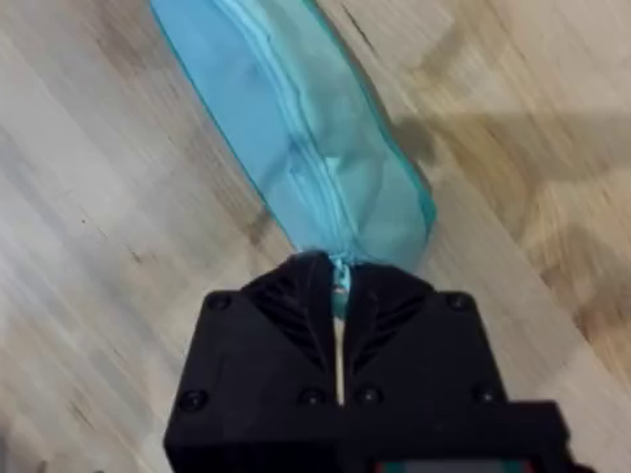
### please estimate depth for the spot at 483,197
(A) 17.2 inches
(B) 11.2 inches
(B)

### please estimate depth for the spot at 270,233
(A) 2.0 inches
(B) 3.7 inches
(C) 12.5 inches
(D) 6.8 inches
(C)

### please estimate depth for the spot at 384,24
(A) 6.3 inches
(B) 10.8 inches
(B)

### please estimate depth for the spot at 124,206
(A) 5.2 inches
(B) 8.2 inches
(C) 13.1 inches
(C)

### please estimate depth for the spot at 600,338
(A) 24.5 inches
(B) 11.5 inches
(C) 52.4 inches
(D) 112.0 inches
(B)

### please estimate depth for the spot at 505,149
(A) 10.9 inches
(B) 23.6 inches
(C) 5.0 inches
(A)

